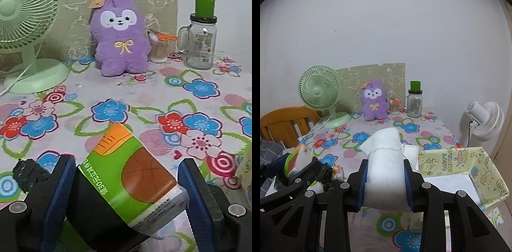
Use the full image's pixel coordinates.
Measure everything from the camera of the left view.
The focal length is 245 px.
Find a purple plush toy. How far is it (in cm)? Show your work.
Location: (121, 40)
Edge pixels: (96, 39), (145, 30)
Span in the image = √((145 − 96)² + (39 − 30)²) = 50 px
Real span ≈ 12.8 cm
Distance = focal length × real span ÷ span in the image = 245 × 12.8 ÷ 50 = 62.7 cm
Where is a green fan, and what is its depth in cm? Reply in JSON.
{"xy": [9, 12], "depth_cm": 40.0}
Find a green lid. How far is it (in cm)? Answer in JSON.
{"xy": [204, 8], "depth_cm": 55.7}
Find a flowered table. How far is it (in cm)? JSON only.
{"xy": [83, 115], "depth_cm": 46.0}
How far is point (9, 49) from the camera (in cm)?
46.3
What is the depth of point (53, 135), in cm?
41.1
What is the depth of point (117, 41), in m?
0.58
